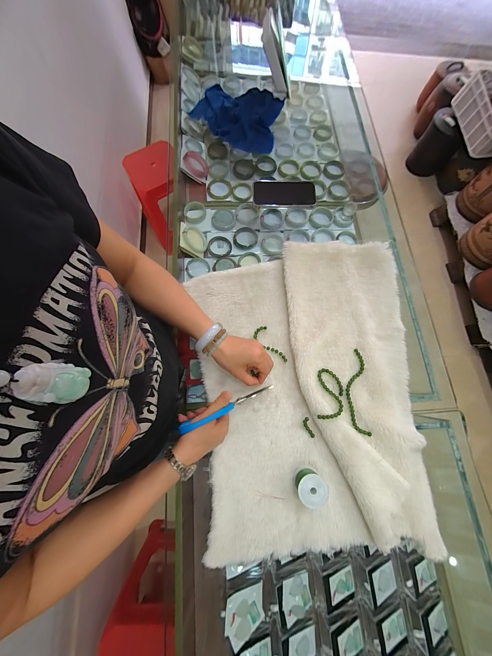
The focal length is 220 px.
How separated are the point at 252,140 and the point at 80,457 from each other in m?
0.790

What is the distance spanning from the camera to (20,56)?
2.926 ft

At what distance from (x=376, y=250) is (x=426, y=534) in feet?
1.819

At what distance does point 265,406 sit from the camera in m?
0.448

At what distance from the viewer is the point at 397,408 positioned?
0.437 m

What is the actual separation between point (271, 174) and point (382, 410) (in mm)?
736

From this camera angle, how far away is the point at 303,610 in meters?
0.430

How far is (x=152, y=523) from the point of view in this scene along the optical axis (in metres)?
1.170

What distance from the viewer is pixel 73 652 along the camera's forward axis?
0.878 m

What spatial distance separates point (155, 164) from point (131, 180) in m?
0.144

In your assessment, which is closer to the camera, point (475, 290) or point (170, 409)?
point (170, 409)

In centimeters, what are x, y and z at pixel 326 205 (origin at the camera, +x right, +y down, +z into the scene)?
(25.9, -39.6, 72.1)

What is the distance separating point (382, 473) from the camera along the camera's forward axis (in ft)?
1.271

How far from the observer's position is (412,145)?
1828mm

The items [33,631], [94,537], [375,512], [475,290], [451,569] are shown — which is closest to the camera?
[94,537]

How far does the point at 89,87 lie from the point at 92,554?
1957mm

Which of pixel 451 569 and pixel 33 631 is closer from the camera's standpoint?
pixel 451 569

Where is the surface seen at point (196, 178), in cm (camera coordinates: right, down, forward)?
(-15.4, -46.1, 69.0)

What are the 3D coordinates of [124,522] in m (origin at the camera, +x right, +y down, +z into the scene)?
(-0.156, 0.250, 0.287)

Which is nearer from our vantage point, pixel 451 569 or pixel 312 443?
pixel 312 443

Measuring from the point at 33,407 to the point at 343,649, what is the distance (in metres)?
0.675

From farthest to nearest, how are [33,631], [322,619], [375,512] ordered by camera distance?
[33,631]
[322,619]
[375,512]

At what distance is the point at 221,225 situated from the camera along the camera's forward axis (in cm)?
65.4
